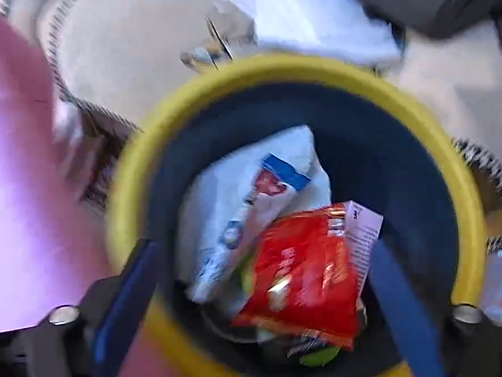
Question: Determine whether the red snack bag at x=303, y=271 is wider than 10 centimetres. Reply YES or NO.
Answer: NO

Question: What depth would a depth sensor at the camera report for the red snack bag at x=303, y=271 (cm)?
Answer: Approximately 21.4 centimetres

